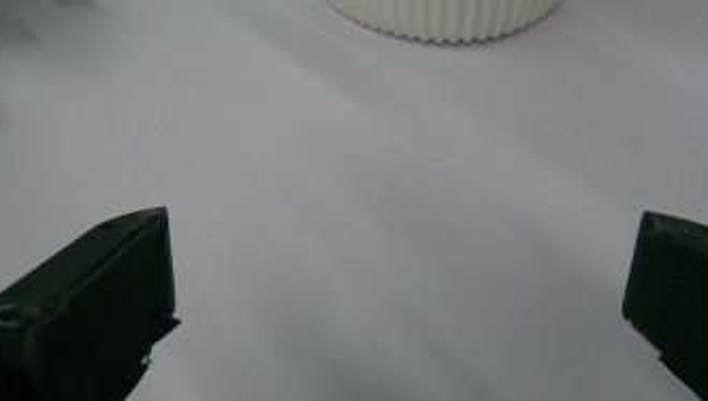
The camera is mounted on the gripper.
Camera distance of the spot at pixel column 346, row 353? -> around 5.8 in
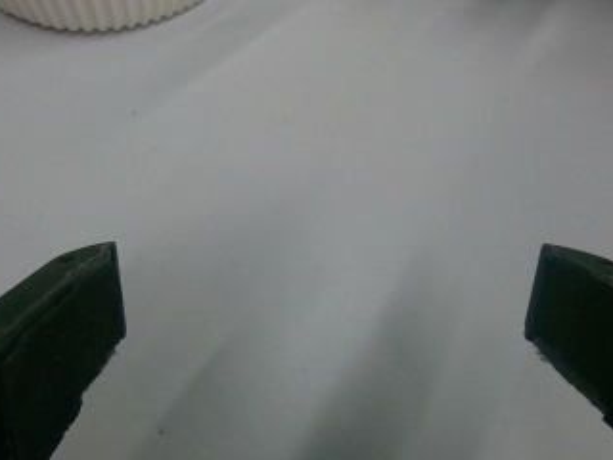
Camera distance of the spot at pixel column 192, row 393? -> around 4.8 in
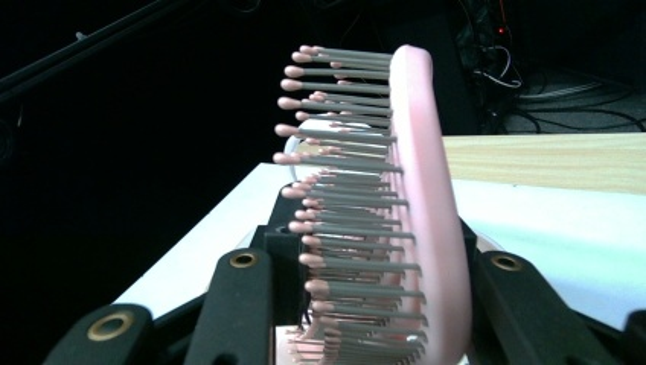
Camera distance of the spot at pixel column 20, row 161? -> around 29.6 in
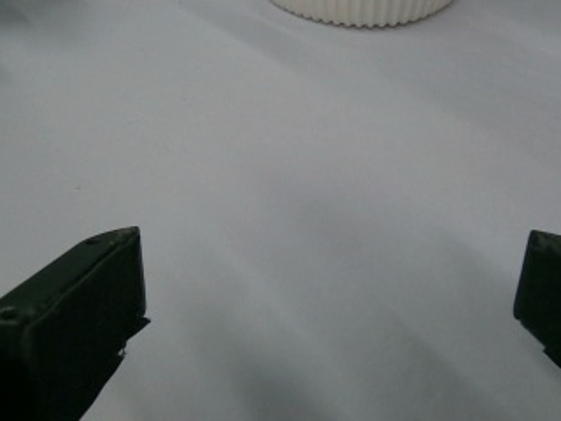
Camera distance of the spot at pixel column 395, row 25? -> around 9.3 in
